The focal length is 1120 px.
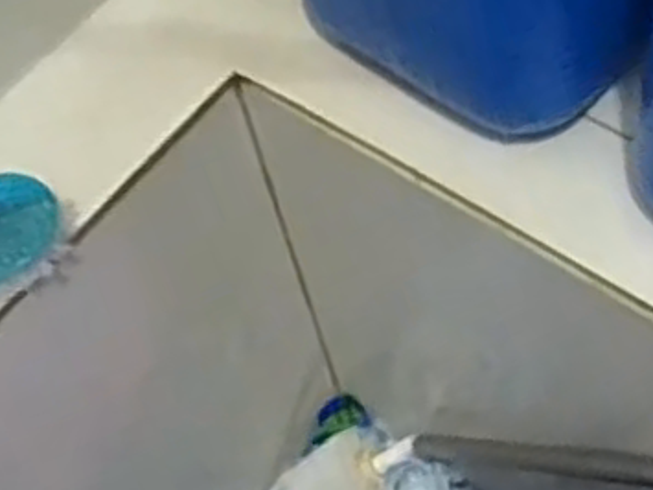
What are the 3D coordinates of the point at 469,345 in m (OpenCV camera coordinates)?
(0.098, 0.068, 0.755)

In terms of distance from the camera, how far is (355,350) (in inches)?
32.75

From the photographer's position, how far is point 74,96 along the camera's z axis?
1.910 ft

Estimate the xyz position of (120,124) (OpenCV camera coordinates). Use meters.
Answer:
(-0.099, -0.060, 0.575)

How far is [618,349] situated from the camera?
564 millimetres

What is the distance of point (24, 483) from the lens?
0.677m

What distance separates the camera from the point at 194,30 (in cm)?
59.6

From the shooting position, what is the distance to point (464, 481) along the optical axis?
2.824 feet

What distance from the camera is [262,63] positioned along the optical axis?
0.582m

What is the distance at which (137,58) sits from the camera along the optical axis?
590 millimetres

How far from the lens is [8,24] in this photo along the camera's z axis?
0.561 metres

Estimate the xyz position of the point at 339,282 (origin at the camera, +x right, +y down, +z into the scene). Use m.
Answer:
(0.011, 0.026, 0.776)

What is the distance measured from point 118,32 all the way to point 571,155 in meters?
0.241
